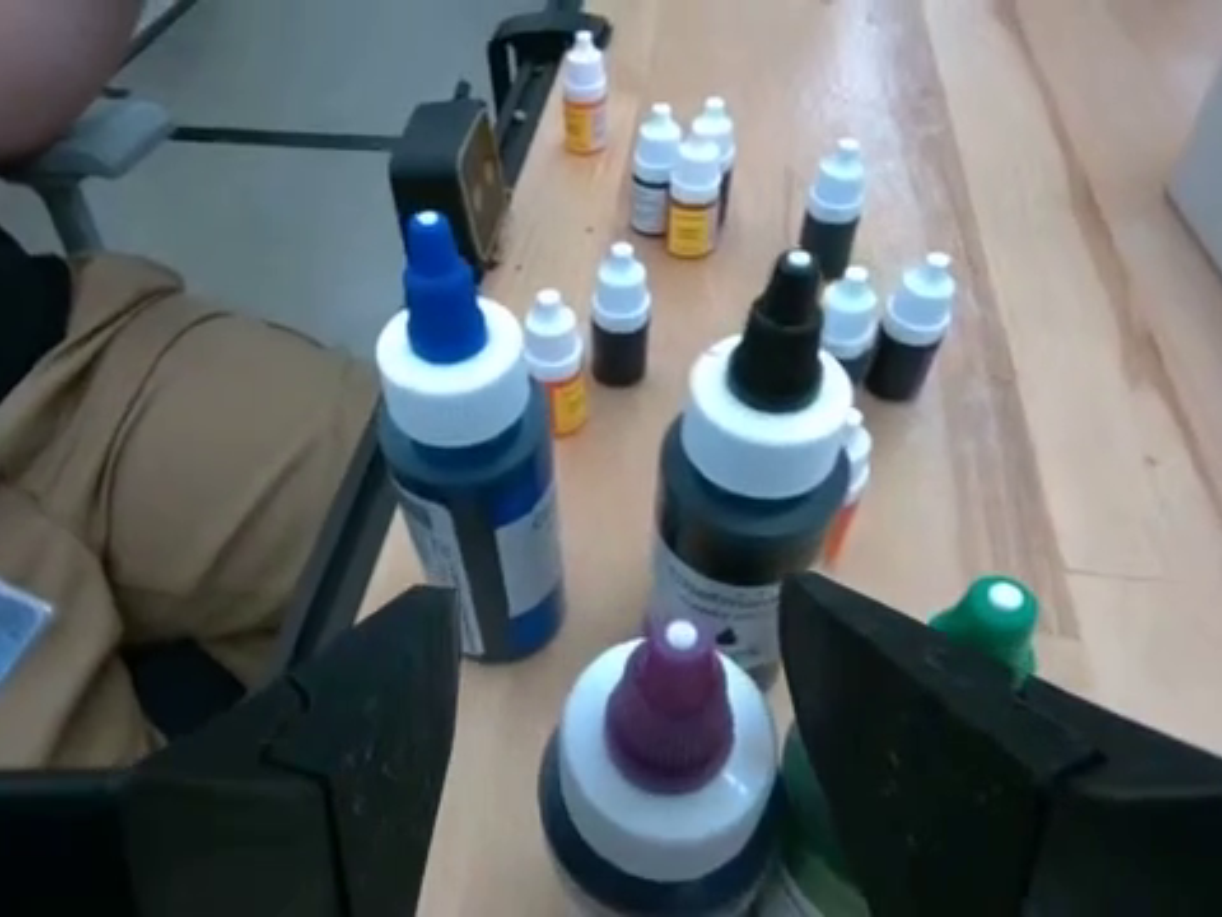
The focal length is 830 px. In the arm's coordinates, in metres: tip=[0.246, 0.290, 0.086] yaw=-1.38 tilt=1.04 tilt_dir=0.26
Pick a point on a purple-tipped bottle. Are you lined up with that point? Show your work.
Purple-tipped bottle: pixel (668, 739)
Going straight down, the gripper lands at: (641, 821)
Error right in the picture ≈ 0.005 m
Error up in the picture ≈ -0.018 m, after correcting for the viewing angle (in raw pixels, the point is above the landing spot)
Picture right, in the arm's axes = (cos(yaw), sin(yaw)) = (cos(-1.38), sin(-1.38)) = (0.190, -0.982)
Picture up, in the arm's axes = (-sin(yaw), cos(yaw)) = (0.982, 0.190)
Move = error right · picture right + error up · picture up = 0.005 · (0.190, -0.982) + (-0.018) · (0.982, 0.190) = (-0.017, -0.008) m
Goal = tip + move = (0.246, 0.290) + (-0.017, -0.008) = (0.229, 0.282) m
Length of the move = √((-0.017)² + (-0.008)²) = 0.019 m
Lined up (within 0.02 m)? 0.019 < 0.02, so yes
